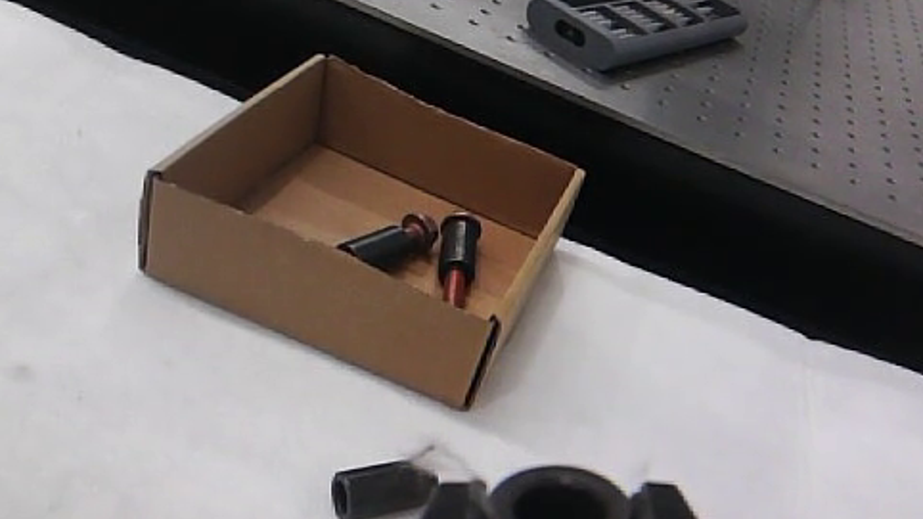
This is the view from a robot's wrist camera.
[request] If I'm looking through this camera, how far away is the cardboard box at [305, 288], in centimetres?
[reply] The depth is 37.7 centimetres.
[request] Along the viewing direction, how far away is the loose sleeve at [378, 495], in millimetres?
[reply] 329 millimetres from the camera.
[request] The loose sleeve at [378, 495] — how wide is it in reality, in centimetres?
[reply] The loose sleeve at [378, 495]: about 1.9 centimetres.
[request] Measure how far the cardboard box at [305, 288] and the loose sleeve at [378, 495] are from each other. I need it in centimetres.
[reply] ~9.6 centimetres
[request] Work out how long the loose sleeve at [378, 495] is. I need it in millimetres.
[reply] I'd put the loose sleeve at [378, 495] at 38 millimetres.
